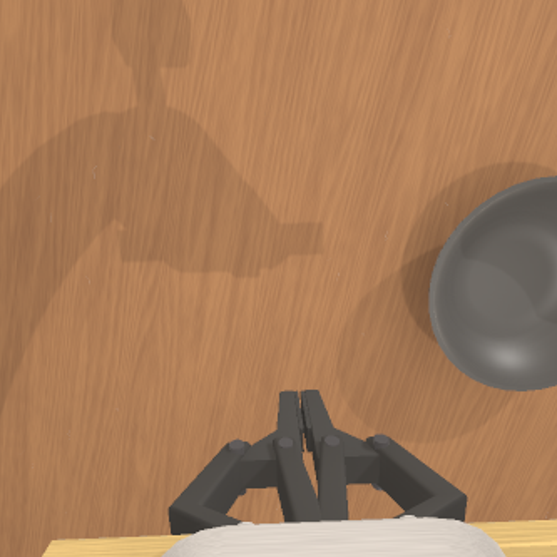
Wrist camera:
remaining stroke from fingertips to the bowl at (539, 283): 11 cm.
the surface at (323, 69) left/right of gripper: Right.
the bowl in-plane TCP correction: Right by 17 cm, up by 2 cm.
